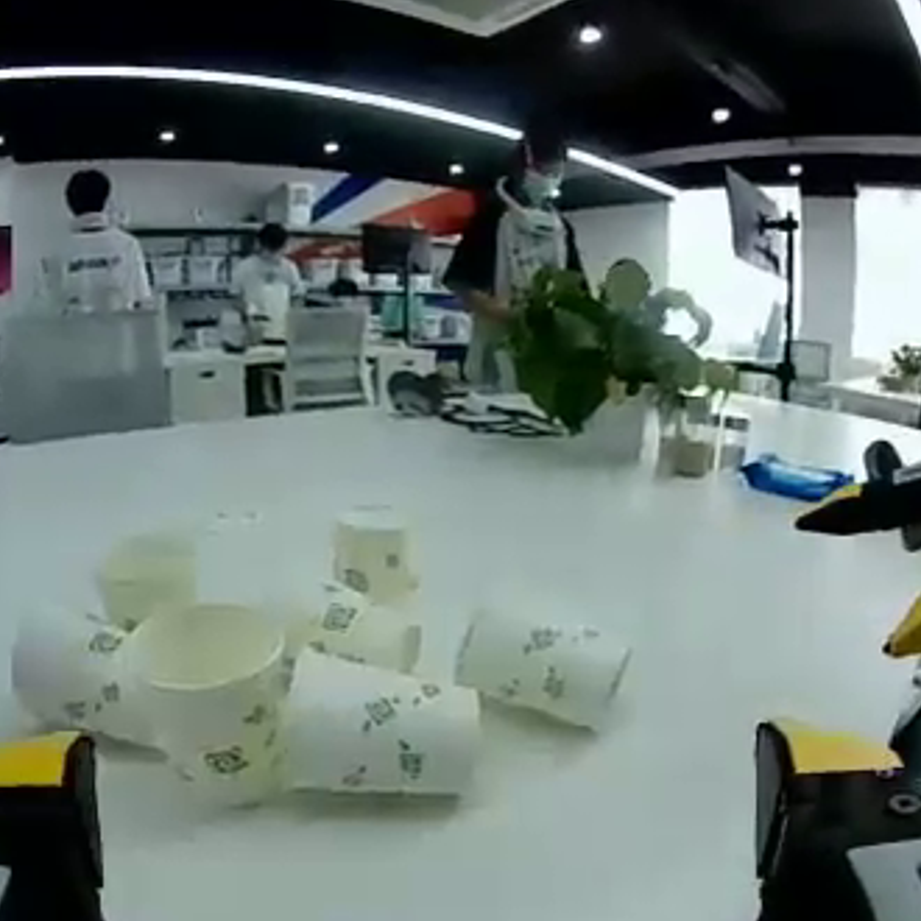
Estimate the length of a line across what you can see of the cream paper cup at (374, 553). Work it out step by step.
Real span ~ 5.0 cm
Opposite edges: (336, 553), (411, 553)
Span in pixels = 411 - 336 = 75 px
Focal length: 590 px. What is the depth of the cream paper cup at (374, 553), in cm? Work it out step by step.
Distance from the camera = focal length * real span / span in pixels = 590 * 5.0 / 75 = 39.3 cm
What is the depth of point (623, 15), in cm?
277.5
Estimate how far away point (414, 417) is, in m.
1.264
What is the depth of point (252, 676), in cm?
22.0
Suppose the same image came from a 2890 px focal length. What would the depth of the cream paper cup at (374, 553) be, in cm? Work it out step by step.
Distance from the camera = focal length * real span / span in pixels = 2890 * 5.0 / 75 = 192.7 cm
